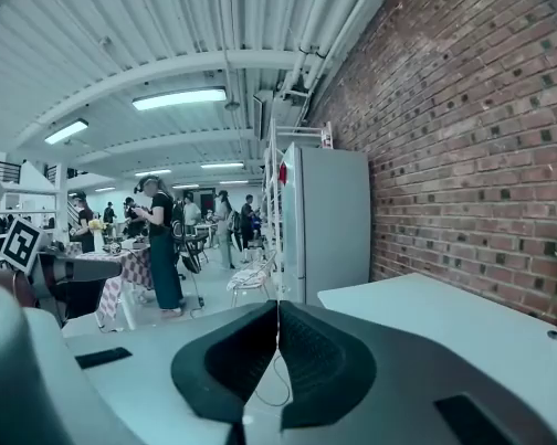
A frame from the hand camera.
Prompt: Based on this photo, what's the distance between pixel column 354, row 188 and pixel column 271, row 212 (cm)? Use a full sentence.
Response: The distance separating pixel column 354, row 188 and pixel column 271, row 212 is roughly 157.2 centimeters.

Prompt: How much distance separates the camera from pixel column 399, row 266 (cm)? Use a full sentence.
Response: The depth at pixel column 399, row 266 is 90.0 centimeters.

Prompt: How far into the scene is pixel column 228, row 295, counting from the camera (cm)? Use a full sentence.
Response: The z-distance from the camera to pixel column 228, row 295 is 211.1 centimeters.

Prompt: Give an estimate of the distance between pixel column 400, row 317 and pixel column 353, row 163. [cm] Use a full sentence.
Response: The actual distance between pixel column 400, row 317 and pixel column 353, row 163 is close to 93.5 centimeters.

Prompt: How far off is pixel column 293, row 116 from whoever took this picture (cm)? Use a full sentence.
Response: Relative to the camera, pixel column 293, row 116 sits at a depth of 231.7 centimeters.

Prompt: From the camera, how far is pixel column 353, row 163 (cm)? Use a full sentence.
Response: The camera is separated from pixel column 353, row 163 by 104.0 centimeters.

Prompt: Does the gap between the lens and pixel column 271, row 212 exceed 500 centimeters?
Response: No

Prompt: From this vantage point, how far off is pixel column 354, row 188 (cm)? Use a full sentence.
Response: The z-distance from the camera to pixel column 354, row 188 is 105.1 centimeters.

